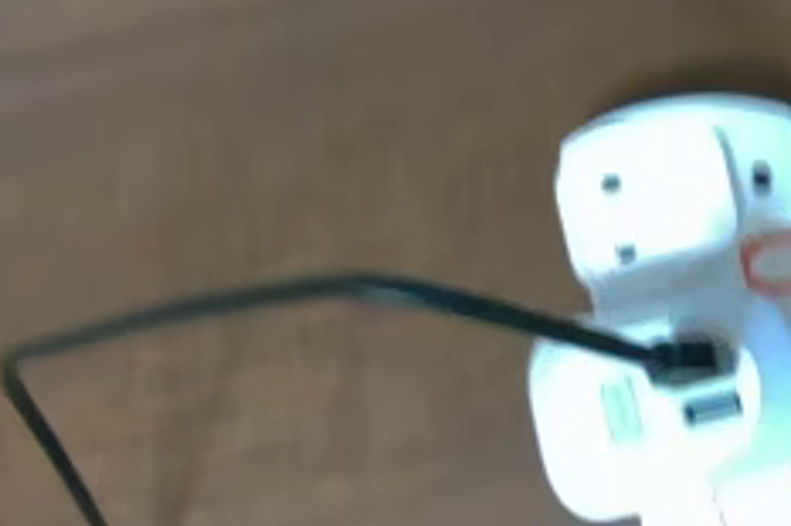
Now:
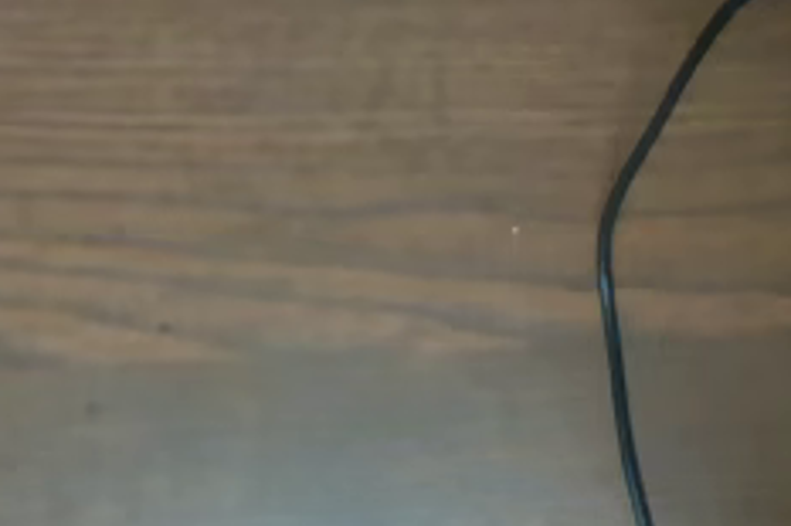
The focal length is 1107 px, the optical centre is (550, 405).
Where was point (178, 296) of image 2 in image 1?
out of view
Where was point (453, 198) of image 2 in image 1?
out of view
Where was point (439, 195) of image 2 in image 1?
out of view
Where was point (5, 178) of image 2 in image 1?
out of view
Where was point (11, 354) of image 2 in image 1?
out of view
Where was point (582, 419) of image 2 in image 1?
out of view
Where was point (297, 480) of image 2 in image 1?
out of view
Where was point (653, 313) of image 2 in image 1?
out of view
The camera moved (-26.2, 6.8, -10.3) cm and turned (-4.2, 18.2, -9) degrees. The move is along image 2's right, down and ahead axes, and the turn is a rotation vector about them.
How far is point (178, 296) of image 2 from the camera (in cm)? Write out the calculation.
In image 1: out of view, so can't triangulate
Depth ~ 40.7 cm
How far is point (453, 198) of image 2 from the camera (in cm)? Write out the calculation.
In image 1: out of view, so can't triangulate
Depth ~ 41.1 cm
